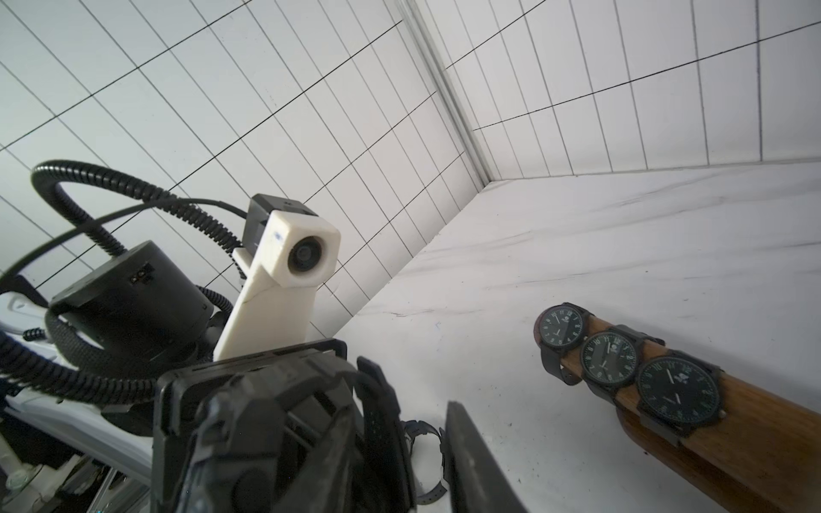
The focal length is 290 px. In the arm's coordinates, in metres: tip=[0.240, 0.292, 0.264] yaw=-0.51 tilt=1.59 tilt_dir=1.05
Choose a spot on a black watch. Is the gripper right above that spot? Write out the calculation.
Black watch: at (611, 358)
Going straight down, the gripper lands: below the picture
Error right in the picture: about 0.100 m
Error up in the picture: about 0.108 m
Picture right, in the arm's axes = (cos(yaw), sin(yaw)) = (cos(-0.51), sin(-0.51)) = (0.873, -0.488)
Picture up, in the arm's axes = (-sin(yaw), cos(yaw)) = (0.488, 0.873)
Move = error right * picture right + error up * picture up = 0.100 * (0.873, -0.488) + 0.108 * (0.488, 0.873) = (0.140, 0.045) m
Target = tip + move = (0.240, 0.292) + (0.140, 0.045) = (0.380, 0.337) m
Length of the move = sqrt(0.140^2 + 0.045^2) = 0.147 m
Lined up (within 0.02 m)? 0.147 >= 0.02, so no
